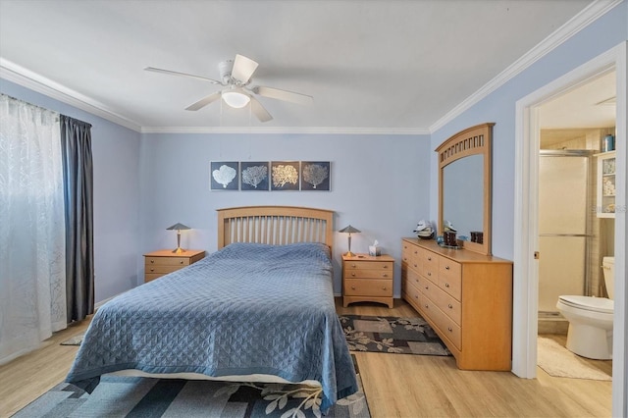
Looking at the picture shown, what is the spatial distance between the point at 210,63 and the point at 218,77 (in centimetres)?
24

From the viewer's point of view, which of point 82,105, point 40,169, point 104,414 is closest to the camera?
point 104,414

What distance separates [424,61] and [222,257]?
2.95 metres

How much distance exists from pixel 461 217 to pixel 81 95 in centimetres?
446

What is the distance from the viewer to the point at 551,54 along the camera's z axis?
1850 mm

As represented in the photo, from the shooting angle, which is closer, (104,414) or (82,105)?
(104,414)

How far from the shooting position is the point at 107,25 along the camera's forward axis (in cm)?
170

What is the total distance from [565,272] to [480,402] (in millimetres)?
2155

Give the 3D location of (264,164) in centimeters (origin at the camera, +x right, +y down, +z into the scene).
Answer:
(-75, -67, 394)

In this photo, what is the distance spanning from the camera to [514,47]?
191 centimetres

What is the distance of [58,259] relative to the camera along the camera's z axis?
2.71m

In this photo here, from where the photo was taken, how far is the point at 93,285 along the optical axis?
10.1 feet

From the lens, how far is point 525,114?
2084 millimetres

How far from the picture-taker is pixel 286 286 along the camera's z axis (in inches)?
86.7

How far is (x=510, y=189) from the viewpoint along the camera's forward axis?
2.24 metres

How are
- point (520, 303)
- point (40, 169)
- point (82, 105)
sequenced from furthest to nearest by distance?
point (82, 105), point (40, 169), point (520, 303)

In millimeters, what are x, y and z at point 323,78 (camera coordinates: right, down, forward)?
(84, -1186, 2371)

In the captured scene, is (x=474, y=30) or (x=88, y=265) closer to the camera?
(x=474, y=30)

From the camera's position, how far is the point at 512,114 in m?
2.23

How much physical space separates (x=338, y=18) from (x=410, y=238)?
9.58 feet

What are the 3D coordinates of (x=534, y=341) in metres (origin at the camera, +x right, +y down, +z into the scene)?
(1.75, 1.06, 2.08)

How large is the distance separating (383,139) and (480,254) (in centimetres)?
210
